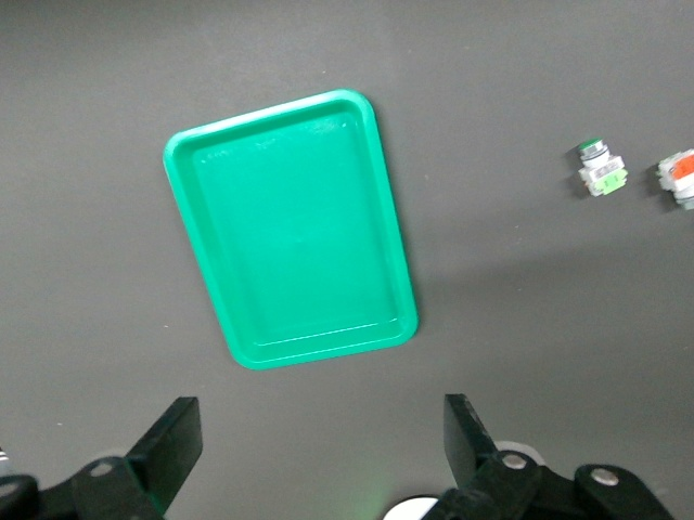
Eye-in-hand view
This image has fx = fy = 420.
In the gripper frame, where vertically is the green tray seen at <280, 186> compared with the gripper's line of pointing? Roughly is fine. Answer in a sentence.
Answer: For the arm to point straight at the green tray seen at <280, 186>, its up/down shift in the gripper's own frame is 0.13 m up.
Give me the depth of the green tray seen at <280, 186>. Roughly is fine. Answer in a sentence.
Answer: The image puts the green tray seen at <280, 186> at a depth of 0.54 m.
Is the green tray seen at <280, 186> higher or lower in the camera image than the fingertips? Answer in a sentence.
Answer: The green tray seen at <280, 186> is higher in the camera image.
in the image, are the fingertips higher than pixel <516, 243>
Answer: No.
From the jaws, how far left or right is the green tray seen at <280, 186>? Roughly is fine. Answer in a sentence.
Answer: To line the gripper up with the green tray seen at <280, 186>, it needs to move 0.08 m left.
